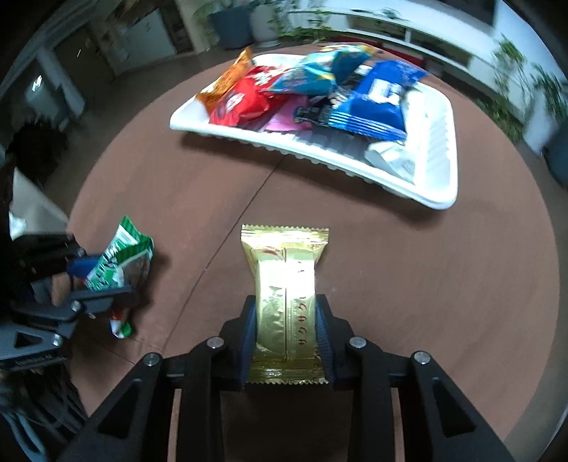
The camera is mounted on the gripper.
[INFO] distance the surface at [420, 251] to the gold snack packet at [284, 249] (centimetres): 9.1
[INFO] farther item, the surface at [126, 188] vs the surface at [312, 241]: surface at [126, 188]
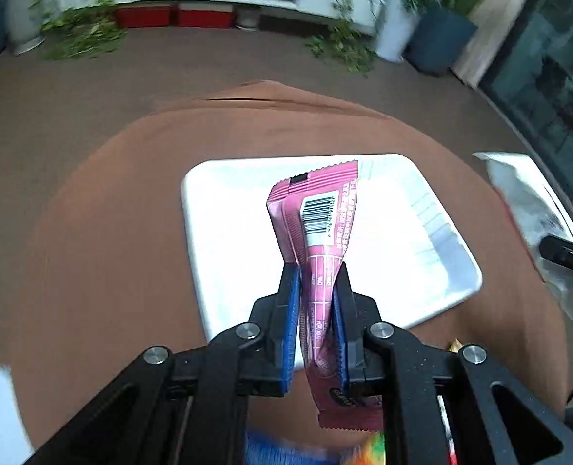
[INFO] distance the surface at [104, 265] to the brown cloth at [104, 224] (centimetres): 5.1
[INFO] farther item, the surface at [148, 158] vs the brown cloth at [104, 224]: surface at [148, 158]
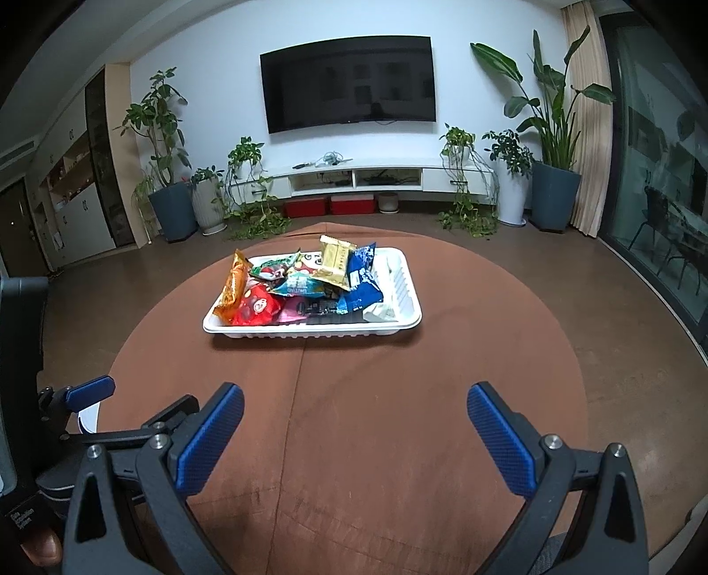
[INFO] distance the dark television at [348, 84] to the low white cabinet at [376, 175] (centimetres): 83.5
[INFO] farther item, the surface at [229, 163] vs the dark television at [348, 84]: surface at [229, 163]
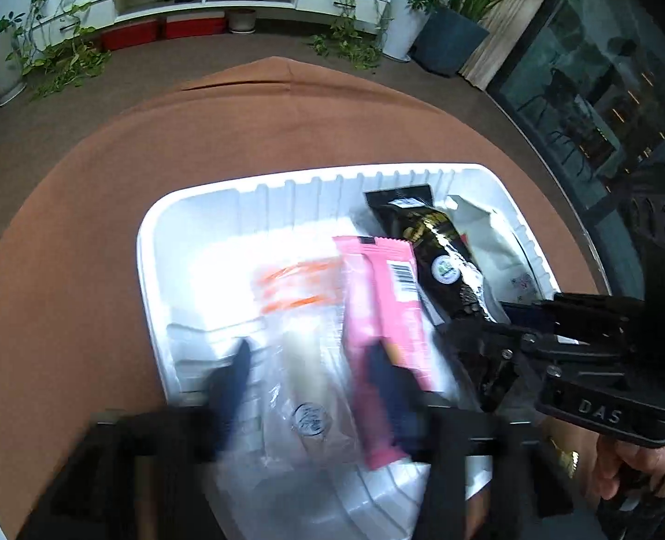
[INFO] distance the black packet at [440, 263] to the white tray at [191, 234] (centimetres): 15.9
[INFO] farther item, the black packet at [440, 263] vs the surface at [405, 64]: surface at [405, 64]
